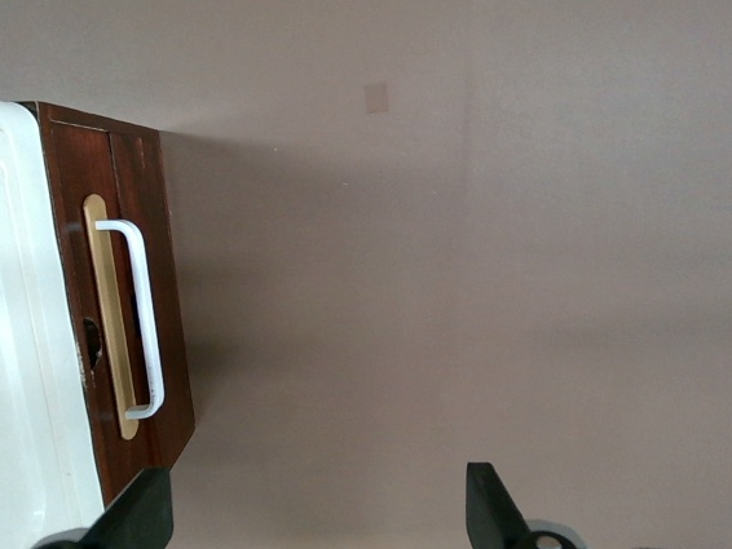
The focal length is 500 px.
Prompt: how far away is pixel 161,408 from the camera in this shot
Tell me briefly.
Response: Somewhere near 0.491 m.

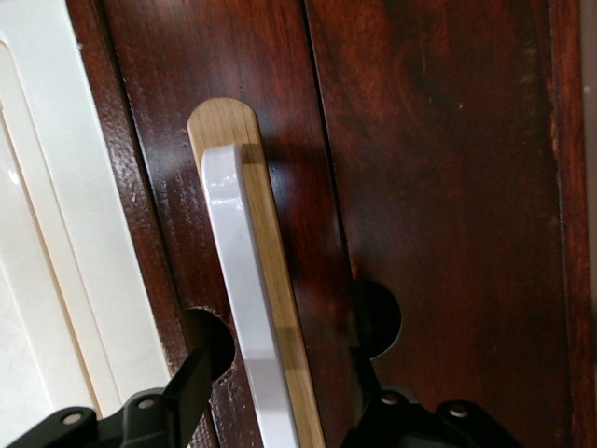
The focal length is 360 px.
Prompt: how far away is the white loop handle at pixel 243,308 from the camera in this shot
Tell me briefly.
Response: Somewhere near 0.135 m.

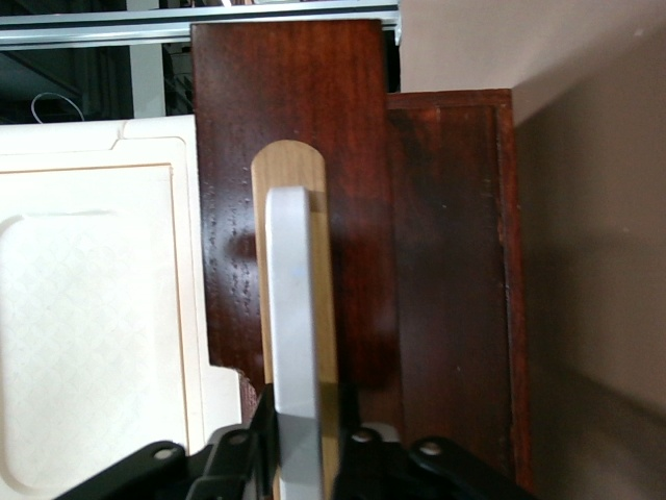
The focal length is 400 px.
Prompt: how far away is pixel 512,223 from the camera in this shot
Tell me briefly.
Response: Somewhere near 0.280 m.

